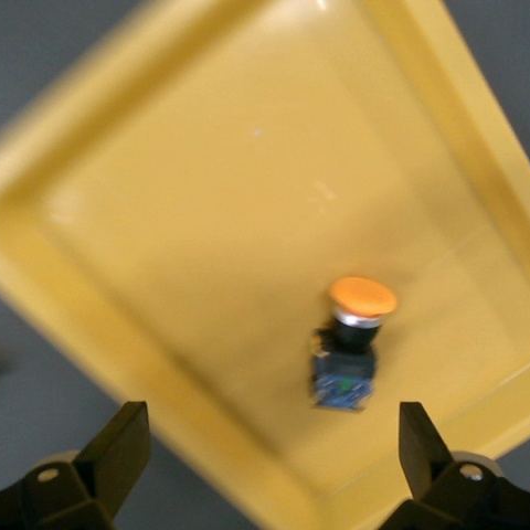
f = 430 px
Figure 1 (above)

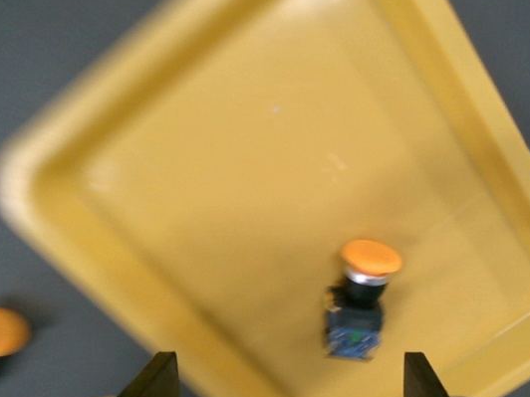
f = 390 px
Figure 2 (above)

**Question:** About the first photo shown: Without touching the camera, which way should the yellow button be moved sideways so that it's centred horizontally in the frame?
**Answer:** Left.

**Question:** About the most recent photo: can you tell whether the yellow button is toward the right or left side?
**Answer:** Right.

